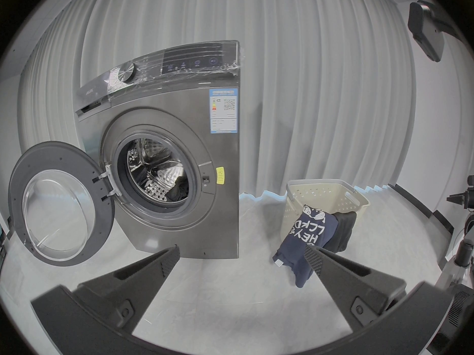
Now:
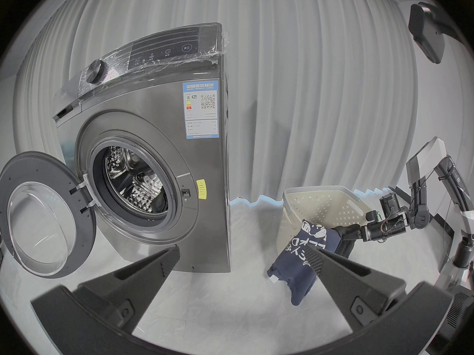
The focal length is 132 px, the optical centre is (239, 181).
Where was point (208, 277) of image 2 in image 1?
[218, 263]
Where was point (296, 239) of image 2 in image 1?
[298, 221]
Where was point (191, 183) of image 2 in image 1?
[211, 171]
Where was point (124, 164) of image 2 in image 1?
[139, 159]
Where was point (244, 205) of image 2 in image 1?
[249, 199]
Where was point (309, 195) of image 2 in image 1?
[309, 188]
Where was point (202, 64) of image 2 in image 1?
[225, 74]
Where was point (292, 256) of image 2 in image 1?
[295, 239]
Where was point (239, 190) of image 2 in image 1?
[245, 186]
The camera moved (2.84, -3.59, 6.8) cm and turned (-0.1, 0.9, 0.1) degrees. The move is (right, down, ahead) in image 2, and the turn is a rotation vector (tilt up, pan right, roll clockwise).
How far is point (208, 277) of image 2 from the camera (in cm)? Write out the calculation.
In image 1: (218, 263)
Lens distortion: too large to triangulate
Depth ≈ 52.3 cm
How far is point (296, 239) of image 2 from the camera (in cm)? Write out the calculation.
In image 1: (298, 221)
Lens distortion: too large to triangulate
Depth ≈ 36.4 cm
